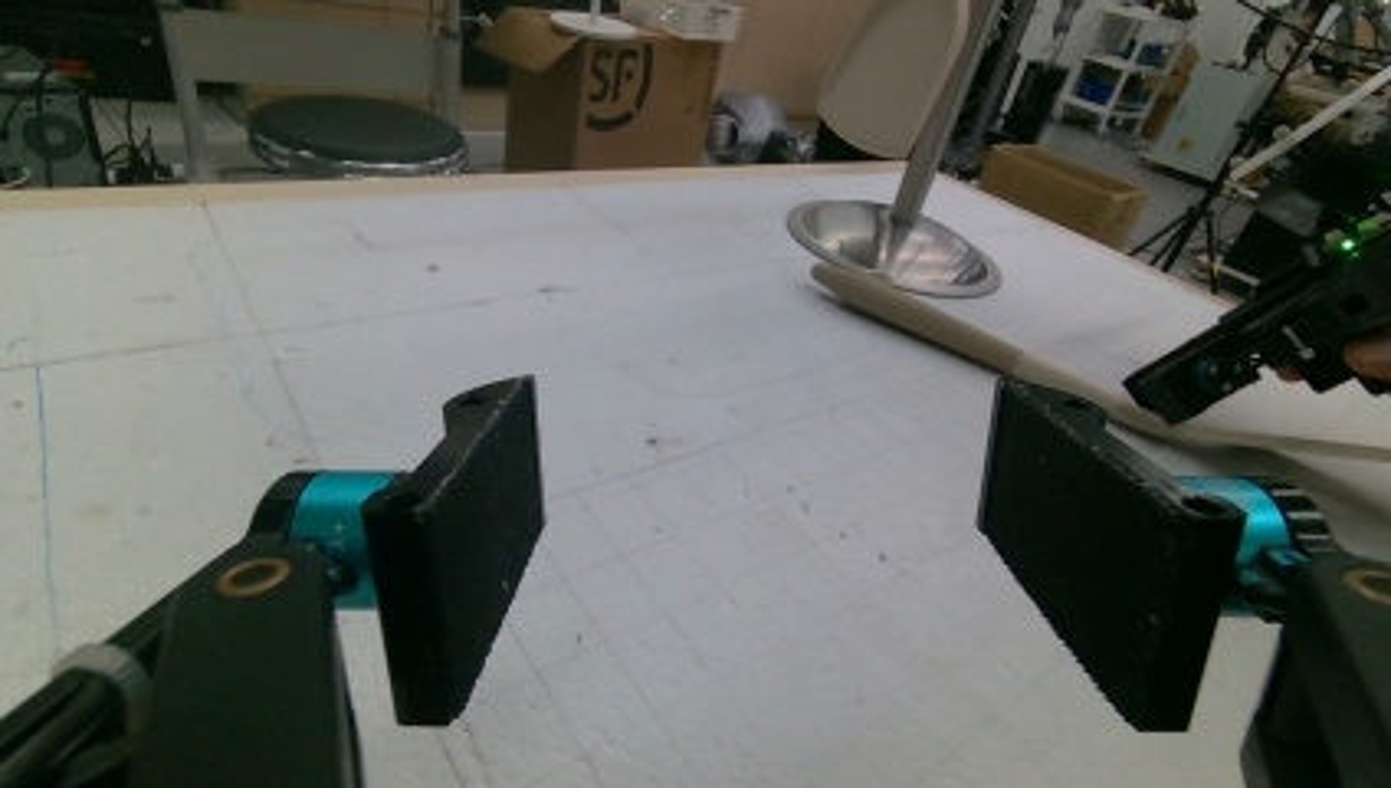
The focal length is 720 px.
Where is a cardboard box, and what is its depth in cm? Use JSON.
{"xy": [1064, 192], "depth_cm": 199.5}
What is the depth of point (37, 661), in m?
0.16
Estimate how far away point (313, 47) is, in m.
1.63
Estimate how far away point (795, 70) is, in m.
3.13
